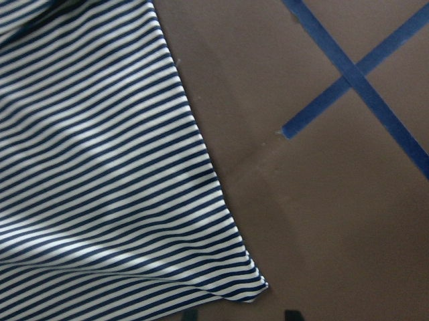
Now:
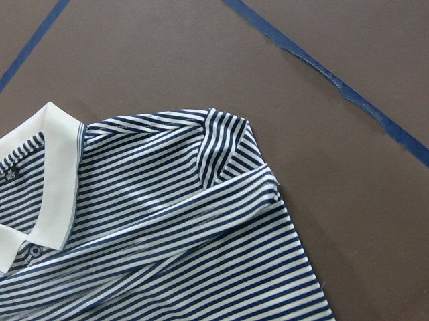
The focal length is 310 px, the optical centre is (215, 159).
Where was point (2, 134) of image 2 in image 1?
out of view
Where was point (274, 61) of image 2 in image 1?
out of view
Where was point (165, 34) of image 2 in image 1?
out of view
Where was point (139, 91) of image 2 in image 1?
out of view
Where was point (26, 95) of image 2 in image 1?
out of view
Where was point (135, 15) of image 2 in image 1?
out of view
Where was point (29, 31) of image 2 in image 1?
out of view
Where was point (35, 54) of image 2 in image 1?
out of view
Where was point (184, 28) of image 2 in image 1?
out of view
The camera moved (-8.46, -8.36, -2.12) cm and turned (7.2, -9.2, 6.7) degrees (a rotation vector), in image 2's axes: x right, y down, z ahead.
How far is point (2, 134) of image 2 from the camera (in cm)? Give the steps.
Match in image 1: out of view, so can't triangulate
Depth by eye ≈ 30.6 cm
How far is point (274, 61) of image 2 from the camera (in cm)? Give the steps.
Match in image 1: out of view, so can't triangulate
Depth by eye ≈ 25.3 cm
